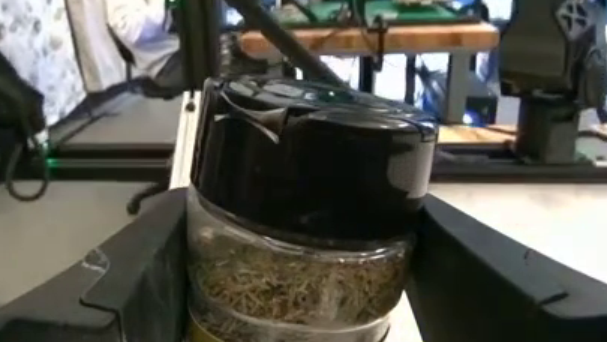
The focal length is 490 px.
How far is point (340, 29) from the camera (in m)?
1.392
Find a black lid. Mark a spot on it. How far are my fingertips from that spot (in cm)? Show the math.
Where the fingertips would meet: pixel (305, 217), depth: about 10.9 cm
Black lid: pixel (315, 150), depth: about 7.8 cm
Forward = object depth - fingertip depth = 7.8 - 10.9 = -3.1 cm
Right of the fingertips: about -0.1 cm
Down from the fingertips: about -1.6 cm
Total distance = sqrt(forward^2 + right^2 + down^2) = sqrt((-3.1)^2 + (-0.1)^2 + (-1.6)^2) = 3.5 cm
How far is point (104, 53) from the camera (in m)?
2.761
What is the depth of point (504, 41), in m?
0.479
